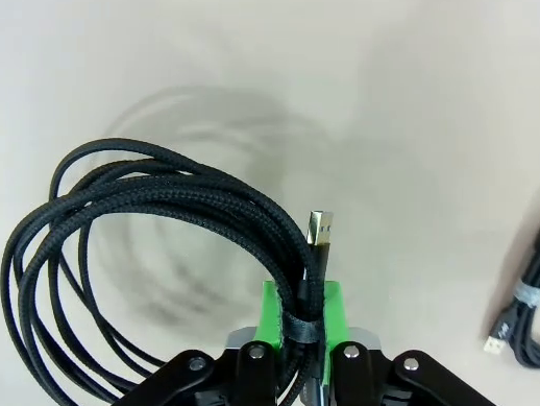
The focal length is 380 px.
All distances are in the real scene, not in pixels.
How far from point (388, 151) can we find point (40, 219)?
0.512 feet

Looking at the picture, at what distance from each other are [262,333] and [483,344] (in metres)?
0.185

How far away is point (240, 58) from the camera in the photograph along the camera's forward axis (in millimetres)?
163

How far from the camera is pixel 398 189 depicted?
0.595ft

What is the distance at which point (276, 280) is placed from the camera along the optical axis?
0.425 ft

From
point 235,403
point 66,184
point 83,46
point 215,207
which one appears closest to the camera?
point 235,403

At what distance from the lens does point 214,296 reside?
0.201 metres

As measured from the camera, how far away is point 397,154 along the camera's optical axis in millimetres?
176

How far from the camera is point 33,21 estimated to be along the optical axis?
156 millimetres

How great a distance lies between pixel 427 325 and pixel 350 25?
174 mm

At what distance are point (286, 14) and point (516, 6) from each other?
12.4cm

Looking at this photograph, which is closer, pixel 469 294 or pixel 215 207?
pixel 215 207

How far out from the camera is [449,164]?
0.176m

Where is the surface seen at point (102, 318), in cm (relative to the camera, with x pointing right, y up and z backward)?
(-9.1, -6.2, -18.3)

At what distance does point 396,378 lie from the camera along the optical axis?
0.292 feet

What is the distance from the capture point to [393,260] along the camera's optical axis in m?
0.193

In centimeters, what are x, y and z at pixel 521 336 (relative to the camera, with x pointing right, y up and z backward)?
(15.9, -8.5, -19.0)

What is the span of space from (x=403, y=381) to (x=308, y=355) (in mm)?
54

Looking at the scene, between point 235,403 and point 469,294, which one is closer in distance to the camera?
point 235,403

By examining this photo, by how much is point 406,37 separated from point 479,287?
0.491 ft

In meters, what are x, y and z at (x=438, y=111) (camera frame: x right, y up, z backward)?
(0.082, 0.046, -0.168)

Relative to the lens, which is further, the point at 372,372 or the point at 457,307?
the point at 457,307

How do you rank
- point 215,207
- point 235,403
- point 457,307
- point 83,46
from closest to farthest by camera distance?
point 235,403, point 215,207, point 83,46, point 457,307
